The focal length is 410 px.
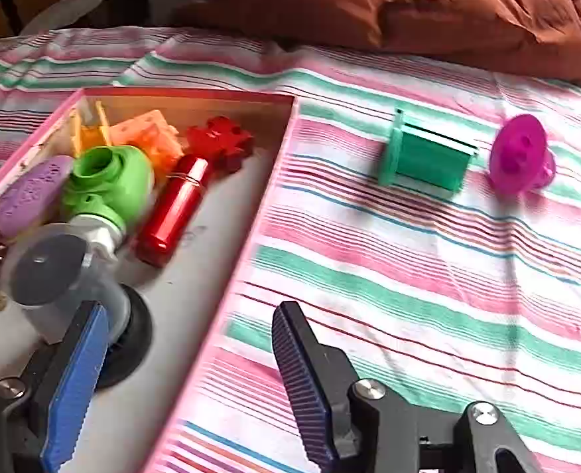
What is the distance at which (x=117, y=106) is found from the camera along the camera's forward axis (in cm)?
29.4

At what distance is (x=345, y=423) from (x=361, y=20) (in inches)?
14.47

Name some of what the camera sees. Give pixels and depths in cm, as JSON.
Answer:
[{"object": "red cylinder", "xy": [175, 212], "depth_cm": 21.4}]

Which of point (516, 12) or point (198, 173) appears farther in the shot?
point (516, 12)

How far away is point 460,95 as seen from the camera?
33.6cm

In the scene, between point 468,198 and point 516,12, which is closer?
point 468,198

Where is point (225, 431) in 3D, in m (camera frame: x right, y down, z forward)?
(-0.024, 0.085, 0.162)

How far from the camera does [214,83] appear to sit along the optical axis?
34.5 centimetres

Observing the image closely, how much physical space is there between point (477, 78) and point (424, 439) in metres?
0.37

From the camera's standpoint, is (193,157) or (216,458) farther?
(193,157)

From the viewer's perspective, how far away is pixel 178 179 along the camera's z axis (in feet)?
0.74

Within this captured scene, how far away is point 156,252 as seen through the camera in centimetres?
20.3

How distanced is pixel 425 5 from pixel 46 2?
132.4 cm

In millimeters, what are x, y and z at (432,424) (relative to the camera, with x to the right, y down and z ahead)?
(33, 41, 80)

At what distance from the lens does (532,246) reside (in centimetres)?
23.4

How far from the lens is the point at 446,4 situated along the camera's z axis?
33.5 cm

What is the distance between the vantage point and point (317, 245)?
0.756 feet

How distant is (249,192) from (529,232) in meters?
0.19
